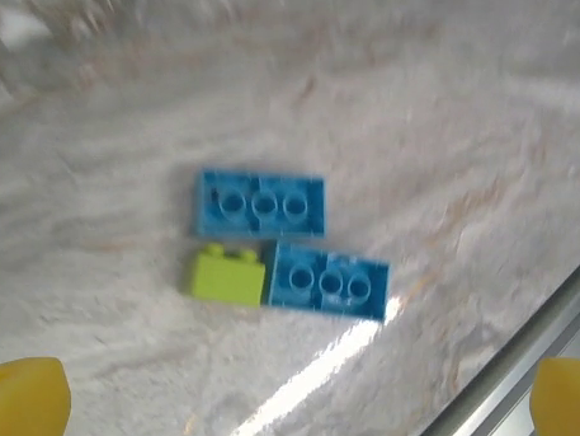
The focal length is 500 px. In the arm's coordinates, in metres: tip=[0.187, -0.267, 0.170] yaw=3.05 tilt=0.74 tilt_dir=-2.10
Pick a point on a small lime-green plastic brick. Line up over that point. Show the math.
Small lime-green plastic brick: pixel (225, 277)
Going straight down, the gripper lands at: (179, 335)
Offset right in the image ≈ 0.015 m
Offset up in the image ≈ 0.026 m
Image right, in the arm's axes = (cos(yaw), sin(yaw)) = (cos(3.05), sin(3.05)) = (-0.996, 0.091)
Image up, in the arm's axes = (-sin(yaw), cos(yaw)) = (-0.091, -0.996)
Move = offset right × image right + offset up × image up = 0.015 × (-0.996, 0.091) + 0.026 × (-0.091, -0.996) = (-0.017, -0.025) m
Target = tip + move = (0.187, -0.267) + (-0.017, -0.025) = (0.170, -0.292) m
Distance to move = √((-0.017)² + (-0.025)²) = 0.030 m
Lined up before the move (within 0.02 m)? 0.030 ≥ 0.02, so no
